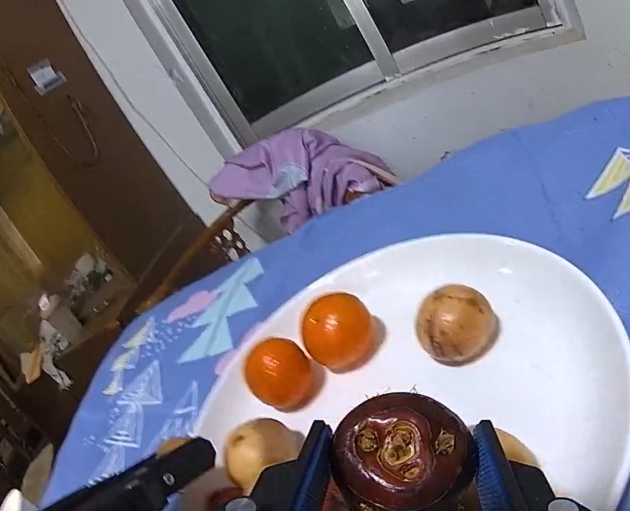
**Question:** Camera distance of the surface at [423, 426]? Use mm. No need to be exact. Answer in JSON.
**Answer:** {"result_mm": 100}

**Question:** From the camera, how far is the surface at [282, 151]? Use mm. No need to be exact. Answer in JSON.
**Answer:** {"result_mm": 1005}

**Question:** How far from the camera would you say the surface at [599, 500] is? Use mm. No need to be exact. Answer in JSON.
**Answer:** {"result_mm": 94}

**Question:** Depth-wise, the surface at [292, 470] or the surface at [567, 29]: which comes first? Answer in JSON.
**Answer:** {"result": "surface at [292, 470]"}

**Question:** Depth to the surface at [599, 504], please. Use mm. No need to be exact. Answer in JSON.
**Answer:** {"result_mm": 93}

